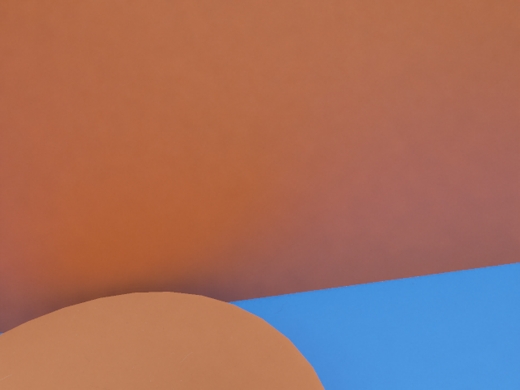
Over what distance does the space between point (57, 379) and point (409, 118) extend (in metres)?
0.169

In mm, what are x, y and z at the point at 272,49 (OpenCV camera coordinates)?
(4, -49, 197)

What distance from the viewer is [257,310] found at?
0.251 m

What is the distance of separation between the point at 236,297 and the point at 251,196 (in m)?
0.054

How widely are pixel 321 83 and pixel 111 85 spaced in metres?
0.074

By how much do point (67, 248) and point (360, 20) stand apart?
0.151 meters

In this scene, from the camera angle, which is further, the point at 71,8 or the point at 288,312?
the point at 288,312

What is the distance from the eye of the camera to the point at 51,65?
0.205 m

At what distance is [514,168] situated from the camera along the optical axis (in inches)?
8.49

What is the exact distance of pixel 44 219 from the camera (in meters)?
0.241

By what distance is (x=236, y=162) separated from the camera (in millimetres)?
221

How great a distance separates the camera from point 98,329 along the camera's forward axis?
0.794ft

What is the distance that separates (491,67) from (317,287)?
113 millimetres

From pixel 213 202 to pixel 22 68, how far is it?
8.5 centimetres

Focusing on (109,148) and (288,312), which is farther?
(288,312)

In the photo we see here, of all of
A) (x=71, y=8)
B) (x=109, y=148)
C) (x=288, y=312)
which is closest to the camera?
(x=71, y=8)

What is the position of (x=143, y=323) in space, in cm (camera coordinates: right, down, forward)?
(-4.8, 5.2, 23.8)

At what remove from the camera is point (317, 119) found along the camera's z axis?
210 millimetres

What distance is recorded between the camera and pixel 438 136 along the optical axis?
211mm

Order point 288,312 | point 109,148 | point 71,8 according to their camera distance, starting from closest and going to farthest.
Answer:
point 71,8 < point 109,148 < point 288,312

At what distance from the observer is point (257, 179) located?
225mm

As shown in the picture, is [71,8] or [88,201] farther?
[88,201]

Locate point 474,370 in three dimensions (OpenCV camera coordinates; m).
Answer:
(0.074, 0.060, 0.200)
